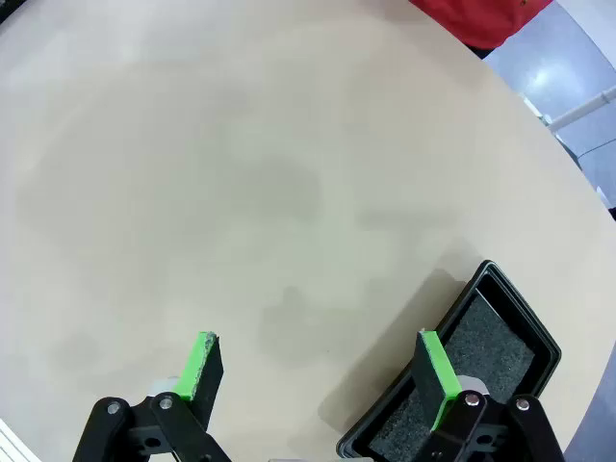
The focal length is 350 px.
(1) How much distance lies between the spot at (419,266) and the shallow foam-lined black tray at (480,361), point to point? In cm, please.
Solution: Roughly 10.1 centimetres
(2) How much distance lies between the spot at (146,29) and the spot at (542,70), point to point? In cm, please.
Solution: Roughly 184.9 centimetres
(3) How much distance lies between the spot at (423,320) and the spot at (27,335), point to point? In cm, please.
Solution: Roughly 33.0 centimetres
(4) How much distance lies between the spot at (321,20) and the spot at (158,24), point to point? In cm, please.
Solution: Roughly 16.1 centimetres
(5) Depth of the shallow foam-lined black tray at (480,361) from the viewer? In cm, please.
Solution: Roughly 25.9 centimetres
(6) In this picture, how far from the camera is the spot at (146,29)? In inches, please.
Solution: Roughly 10.4 inches
